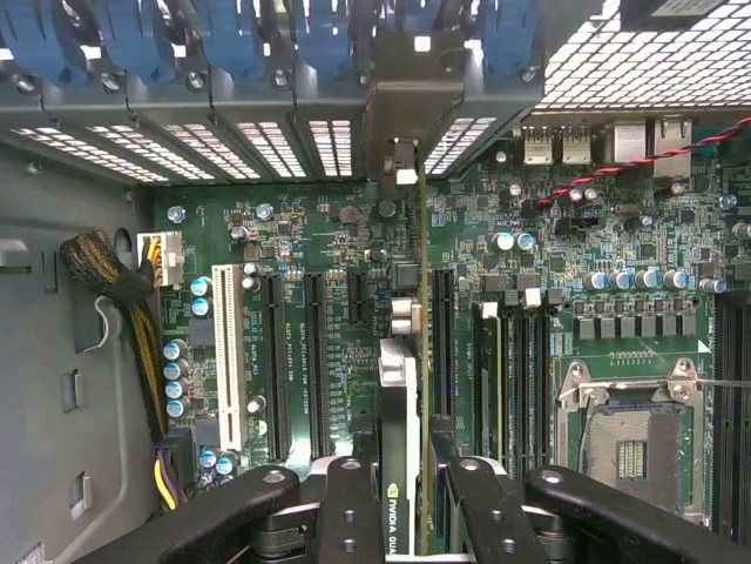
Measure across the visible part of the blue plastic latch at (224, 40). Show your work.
Physical size ≈ 1.2 cm
Opposite edges: (204, 44), (257, 34)
Size in the image = √((257 - 204)² + (44 - 34)²) = 54 px
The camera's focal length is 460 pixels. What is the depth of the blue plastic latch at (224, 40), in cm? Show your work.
Depth = focal length · physical size / size in the image = 460 · 1.2 / 54 = 10.2 cm
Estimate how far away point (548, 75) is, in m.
0.149
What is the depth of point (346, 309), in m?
0.224
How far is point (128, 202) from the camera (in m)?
0.206
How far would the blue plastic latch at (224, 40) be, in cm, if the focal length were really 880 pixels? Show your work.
Depth = focal length · physical size / size in the image = 880 · 1.2 / 54 = 19.6 cm
